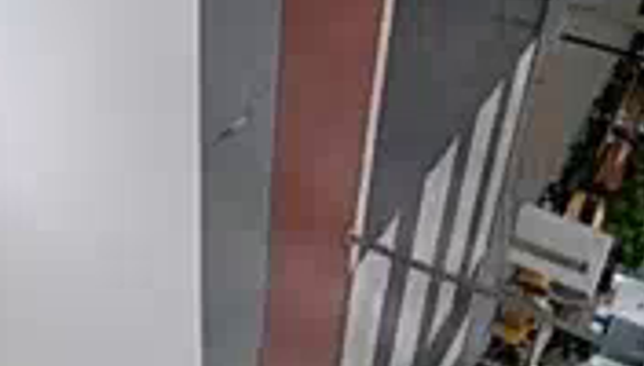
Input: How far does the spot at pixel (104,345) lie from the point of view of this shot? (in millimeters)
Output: around 539 mm
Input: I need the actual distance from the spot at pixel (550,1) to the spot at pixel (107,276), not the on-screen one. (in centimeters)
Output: around 646.7 cm
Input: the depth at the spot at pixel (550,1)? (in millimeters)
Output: around 6470 mm
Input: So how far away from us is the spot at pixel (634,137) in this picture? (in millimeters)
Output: around 12475 mm
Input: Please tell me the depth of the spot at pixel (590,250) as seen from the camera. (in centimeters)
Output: around 759.2 cm
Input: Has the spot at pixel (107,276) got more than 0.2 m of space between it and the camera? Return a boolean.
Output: true
